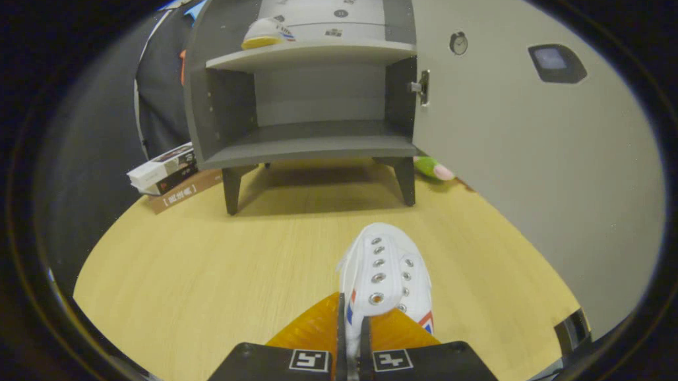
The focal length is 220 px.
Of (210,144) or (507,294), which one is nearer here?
(507,294)

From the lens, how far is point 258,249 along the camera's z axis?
0.28m

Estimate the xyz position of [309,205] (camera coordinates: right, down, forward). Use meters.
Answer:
(-0.054, 0.031, 0.395)

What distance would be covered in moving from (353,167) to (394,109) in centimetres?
19.9

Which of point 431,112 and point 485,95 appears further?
point 431,112

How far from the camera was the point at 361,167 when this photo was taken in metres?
0.55

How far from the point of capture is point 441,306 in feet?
0.60

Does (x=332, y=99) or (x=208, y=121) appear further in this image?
(x=332, y=99)

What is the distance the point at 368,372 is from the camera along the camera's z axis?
0.172 feet

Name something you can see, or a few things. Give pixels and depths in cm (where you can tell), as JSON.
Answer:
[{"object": "white shoe", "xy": [384, 275]}, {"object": "metal hinge", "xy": [423, 88], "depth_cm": 25.9}, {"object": "shoe cabinet", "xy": [308, 74], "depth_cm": 48.5}, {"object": "cabinet door", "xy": [513, 167], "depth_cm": 12.6}, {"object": "table", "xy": [216, 259], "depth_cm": 26.0}]

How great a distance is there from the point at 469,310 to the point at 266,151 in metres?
0.36

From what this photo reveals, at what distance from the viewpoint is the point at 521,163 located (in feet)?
0.38

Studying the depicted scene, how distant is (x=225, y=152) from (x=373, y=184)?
0.31m

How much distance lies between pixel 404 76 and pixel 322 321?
454 millimetres

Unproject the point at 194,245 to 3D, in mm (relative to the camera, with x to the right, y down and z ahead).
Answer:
(-241, 95, 288)

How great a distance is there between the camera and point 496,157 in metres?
0.14

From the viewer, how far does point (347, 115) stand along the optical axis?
54.7 centimetres

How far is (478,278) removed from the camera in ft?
0.69
